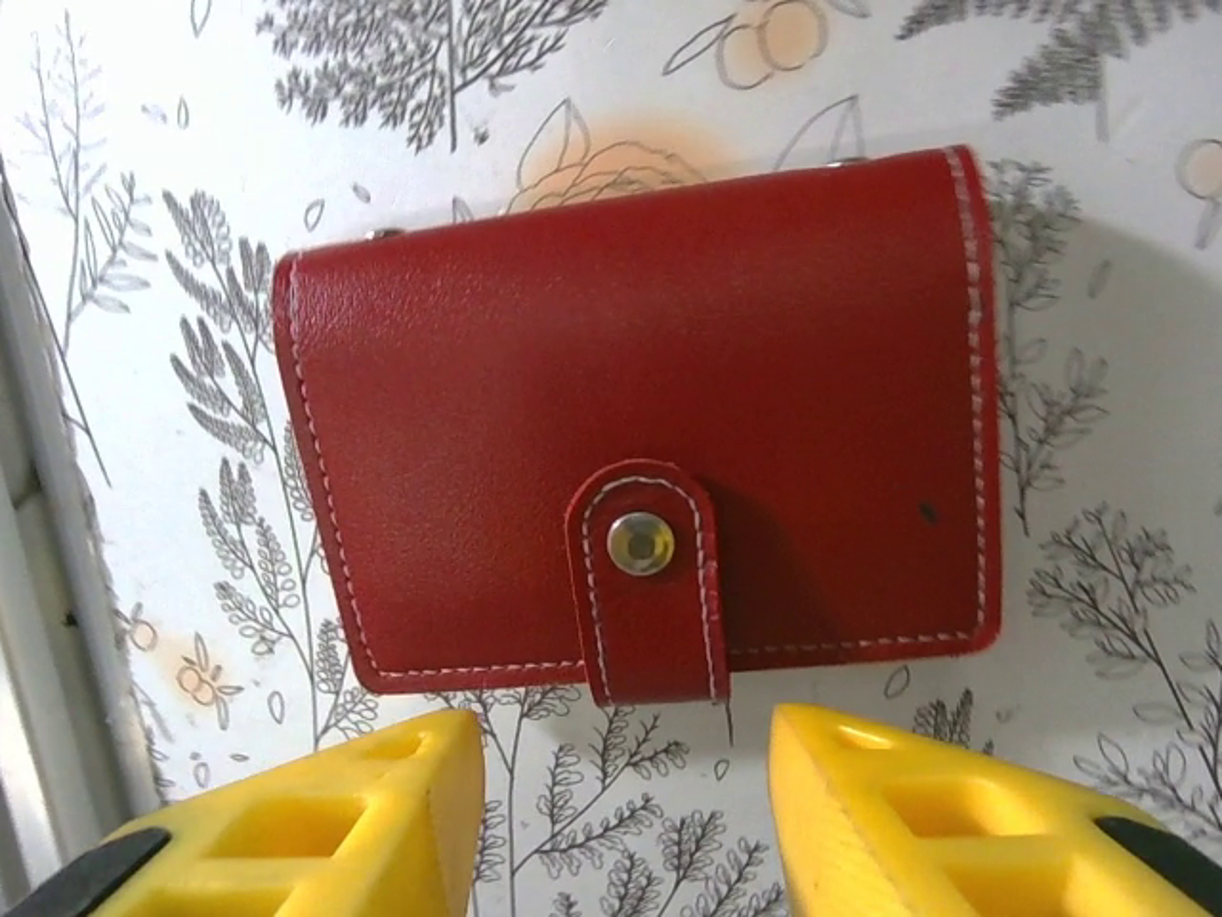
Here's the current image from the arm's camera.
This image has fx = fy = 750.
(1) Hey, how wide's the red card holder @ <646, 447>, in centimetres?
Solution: Around 10 centimetres across.
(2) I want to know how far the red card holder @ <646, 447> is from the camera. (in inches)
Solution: The red card holder @ <646, 447> sits about 4 inches away.
